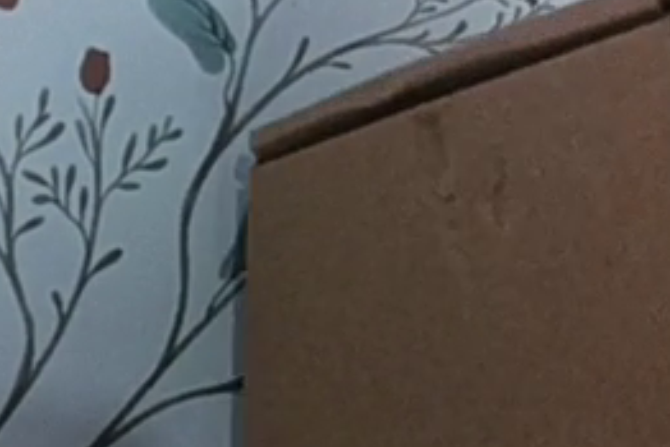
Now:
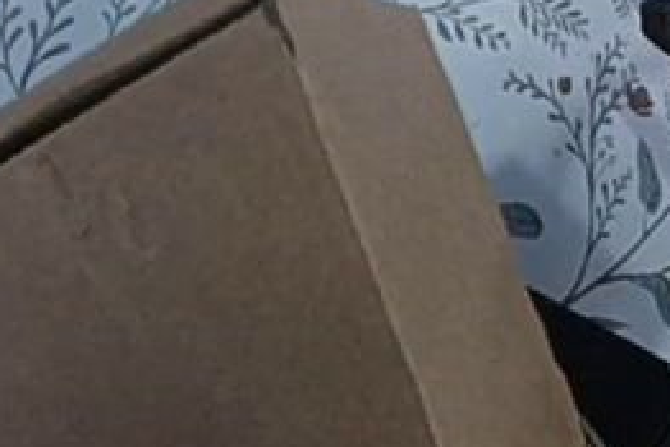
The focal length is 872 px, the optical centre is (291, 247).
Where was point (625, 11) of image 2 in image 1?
out of view
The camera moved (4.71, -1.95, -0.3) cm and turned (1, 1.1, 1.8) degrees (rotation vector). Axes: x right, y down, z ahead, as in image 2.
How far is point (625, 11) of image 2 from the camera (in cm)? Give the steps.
In image 1: out of view, so can't triangulate
Depth by eye ≈ 27.2 cm
